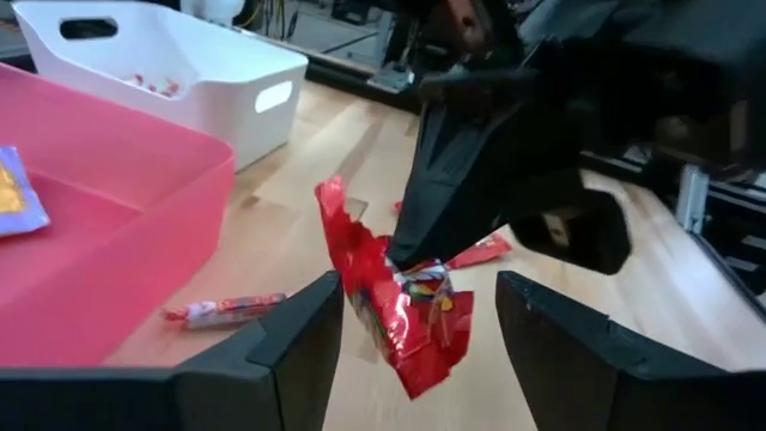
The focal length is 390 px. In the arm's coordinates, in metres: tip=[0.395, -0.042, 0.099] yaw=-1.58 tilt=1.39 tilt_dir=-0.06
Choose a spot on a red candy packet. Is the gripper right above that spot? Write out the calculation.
Red candy packet: pixel (413, 313)
Going straight down, the gripper lands at: (408, 319)
Gap right in the image ≈ 0.002 m
Gap up in the image ≈ 0.003 m
Image right, in the arm's axes = (cos(yaw), sin(yaw)) = (cos(-1.58), sin(-1.58)) = (-0.009, -1.000)
Image up, in the arm's axes = (-sin(yaw), cos(yaw)) = (1.000, -0.009)
Move = gap right × image right + gap up × image up = 0.002 × (-0.009, -1.000) + 0.003 × (1.000, -0.009) = (0.003, -0.002) m
Target = tip + move = (0.395, -0.042) + (0.003, -0.002) = (0.398, -0.044) m
Length of the move = √(0.003² + (-0.002)²) = 0.004 m
Lined up (within 0.02 m)? 0.004 < 0.02, so yes
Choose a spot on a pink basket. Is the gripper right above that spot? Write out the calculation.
Pink basket: pixel (132, 175)
Going straight down, the gripper lands at: (408, 319)
Gap right in the image ≈ -0.158 m
Gap up in the image ≈ 0.144 m
Image right, in the arm's axes = (cos(yaw), sin(yaw)) = (cos(-1.58), sin(-1.58)) = (-0.009, -1.000)
Image up, in the arm's axes = (-sin(yaw), cos(yaw)) = (1.000, -0.009)
Move = gap right × image right + gap up × image up = -0.158 × (-0.009, -1.000) + 0.144 × (1.000, -0.009) = (0.145, 0.157) m
Target = tip + move = (0.395, -0.042) + (0.145, 0.157) = (0.540, 0.115) m
Length of the move = √(0.145² + 0.157²) = 0.214 m
Lined up (within 0.02 m)? 0.214 ≥ 0.02, so no
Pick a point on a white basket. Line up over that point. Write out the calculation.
White basket: pixel (230, 67)
Going straight down, the gripper lands at: (408, 319)
Gap right in the image ≈ -0.166 m
Gap up in the image ≈ 0.337 m
Image right, in the arm's axes = (cos(yaw), sin(yaw)) = (cos(-1.58), sin(-1.58)) = (-0.009, -1.000)
Image up, in the arm's axes = (-sin(yaw), cos(yaw)) = (1.000, -0.009)
Move = gap right × image right + gap up × image up = -0.166 × (-0.009, -1.000) + 0.337 × (1.000, -0.009) = (0.338, 0.163) m
Target = tip + move = (0.395, -0.042) + (0.338, 0.163) = (0.733, 0.121) m
Length of the move = √(0.338² + 0.163²) = 0.375 m
Lined up before moving (within 0.02 m)? 0.375 ≥ 0.02, so no
